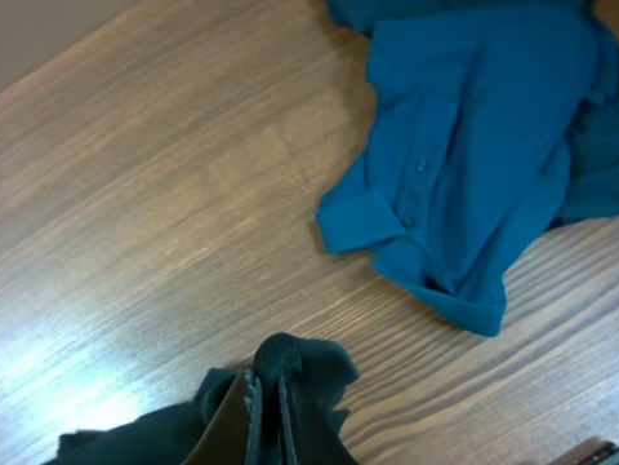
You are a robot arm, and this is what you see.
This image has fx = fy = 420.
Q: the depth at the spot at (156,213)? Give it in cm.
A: approximately 49.1 centimeters
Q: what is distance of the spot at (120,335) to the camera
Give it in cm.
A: approximately 45.9 centimeters
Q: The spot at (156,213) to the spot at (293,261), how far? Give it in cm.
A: approximately 17.8 centimeters
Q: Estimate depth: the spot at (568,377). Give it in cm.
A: approximately 40.2 centimeters
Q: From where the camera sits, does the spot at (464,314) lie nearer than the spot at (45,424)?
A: yes
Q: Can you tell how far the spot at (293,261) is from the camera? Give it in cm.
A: approximately 45.8 centimeters
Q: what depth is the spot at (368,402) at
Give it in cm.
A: approximately 41.5 centimeters
